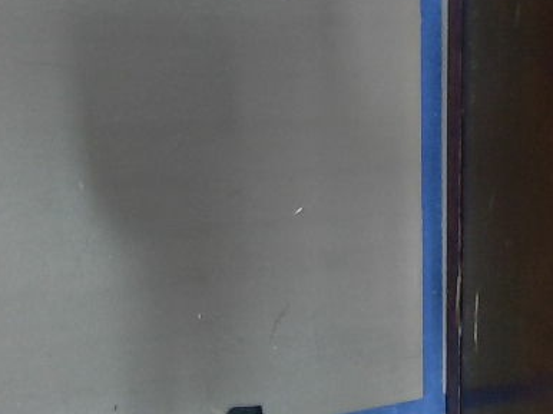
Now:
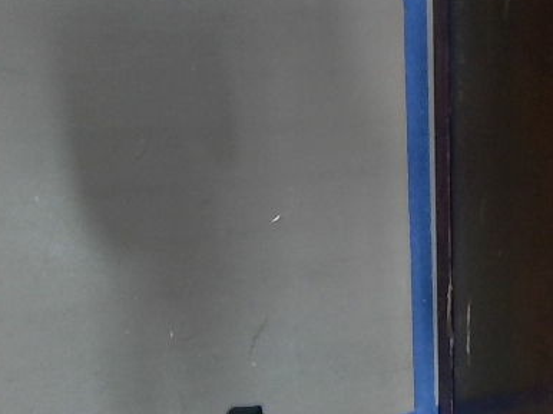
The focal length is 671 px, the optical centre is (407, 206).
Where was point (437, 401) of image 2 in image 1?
[445, 389]
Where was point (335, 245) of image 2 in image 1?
[353, 237]
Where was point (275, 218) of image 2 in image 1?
[298, 210]
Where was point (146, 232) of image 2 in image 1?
[179, 220]
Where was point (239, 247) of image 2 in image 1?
[264, 236]
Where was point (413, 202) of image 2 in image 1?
[426, 199]
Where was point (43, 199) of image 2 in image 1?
[86, 186]
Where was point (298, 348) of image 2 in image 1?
[316, 334]
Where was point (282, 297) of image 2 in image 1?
[302, 284]
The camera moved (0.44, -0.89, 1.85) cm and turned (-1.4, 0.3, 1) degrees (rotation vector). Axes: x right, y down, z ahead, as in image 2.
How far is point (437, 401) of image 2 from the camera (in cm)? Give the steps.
In image 1: (445, 389)
Lens distortion: small
Without the rotation = (445, 389) rotated by (1.4, -0.3, -1) degrees = (444, 371)
Disparity in y = 371 − 401 = -30 px
Pixels from centre = 371 − 206 = 165 px
Depth = (focal length × move down − pixels from centre × move ahead) ÷ disparity = (671 × (-0.89) − 165 × 1.85) ÷ (-30) = (-597.19 − 305.25) ÷ (-30) = -902.44 ÷ (-30) = 30.1 cm
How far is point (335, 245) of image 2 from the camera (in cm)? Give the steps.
In image 1: (353, 237)
Lens distortion: small
Without the rotation = (353, 237) rotated by (1.4, -0.3, -1) degrees = (350, 222)
Disparity in y = 222 − 245 = -23 px
Pixels from centre = 222 − 206 = 16 px
Depth = (focal length × move down − pixels from centre × move ahead) ÷ disparity = (671 × (-0.89) − 16 × 1.85) ÷ (-23) = (-597.19 − 29.6) ÷ (-23) = -626.79 ÷ (-23) = 27.3 cm
